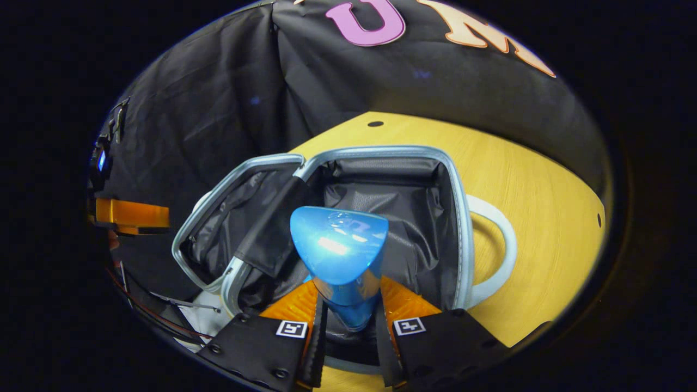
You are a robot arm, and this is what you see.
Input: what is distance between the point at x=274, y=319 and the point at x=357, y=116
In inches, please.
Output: 33.1 in
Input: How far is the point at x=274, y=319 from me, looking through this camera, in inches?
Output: 2.6 in
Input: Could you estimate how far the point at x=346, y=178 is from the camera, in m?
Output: 0.326 m
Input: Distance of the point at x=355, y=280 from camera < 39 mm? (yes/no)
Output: no
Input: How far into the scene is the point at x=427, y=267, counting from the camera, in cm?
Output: 18.1 cm
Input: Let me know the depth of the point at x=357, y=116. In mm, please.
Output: 723 mm
